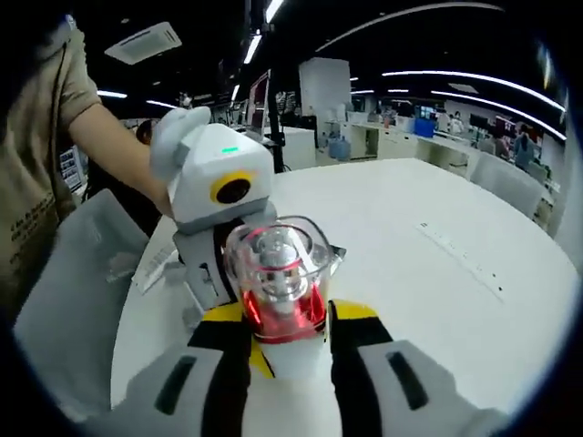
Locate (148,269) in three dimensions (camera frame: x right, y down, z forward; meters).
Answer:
(-0.247, 0.092, 0.261)

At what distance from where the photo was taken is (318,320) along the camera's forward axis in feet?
0.261

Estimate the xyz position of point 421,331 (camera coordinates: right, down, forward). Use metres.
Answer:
(0.157, 0.136, 0.157)

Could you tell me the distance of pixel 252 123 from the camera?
0.694 metres

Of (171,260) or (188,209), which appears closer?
(188,209)

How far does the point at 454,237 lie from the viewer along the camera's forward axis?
28.9 cm

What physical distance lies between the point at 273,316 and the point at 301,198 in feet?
1.392

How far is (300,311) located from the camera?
0.076 metres

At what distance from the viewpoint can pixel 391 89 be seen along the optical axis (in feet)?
13.245

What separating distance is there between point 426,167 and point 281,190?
2.288 feet

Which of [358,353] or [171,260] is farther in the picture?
[171,260]

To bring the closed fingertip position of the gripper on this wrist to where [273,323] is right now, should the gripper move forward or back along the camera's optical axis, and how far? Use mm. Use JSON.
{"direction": "back", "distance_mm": 52}

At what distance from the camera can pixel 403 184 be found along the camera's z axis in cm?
53.5

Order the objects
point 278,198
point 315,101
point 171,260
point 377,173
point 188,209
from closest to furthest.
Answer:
point 188,209, point 171,260, point 278,198, point 377,173, point 315,101

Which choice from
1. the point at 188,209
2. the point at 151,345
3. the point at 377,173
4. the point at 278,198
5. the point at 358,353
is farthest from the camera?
the point at 377,173

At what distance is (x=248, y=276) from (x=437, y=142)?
2.621 metres

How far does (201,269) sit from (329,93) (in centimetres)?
477.6

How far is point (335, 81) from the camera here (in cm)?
362.8

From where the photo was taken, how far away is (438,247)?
27.5 cm

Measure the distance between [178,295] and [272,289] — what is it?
244 mm

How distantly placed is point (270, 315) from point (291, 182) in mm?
541

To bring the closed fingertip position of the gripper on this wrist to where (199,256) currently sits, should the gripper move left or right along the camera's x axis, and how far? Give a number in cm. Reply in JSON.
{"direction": "left", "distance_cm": 7.7}

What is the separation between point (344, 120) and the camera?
3.378 metres

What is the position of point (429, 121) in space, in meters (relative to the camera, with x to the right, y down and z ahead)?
(1.945, -1.343, 1.881)

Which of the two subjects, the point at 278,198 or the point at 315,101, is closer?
the point at 278,198

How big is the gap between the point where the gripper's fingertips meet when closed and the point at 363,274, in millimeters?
162

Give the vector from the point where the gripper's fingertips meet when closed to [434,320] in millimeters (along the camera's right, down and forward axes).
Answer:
(172, 75, 35)
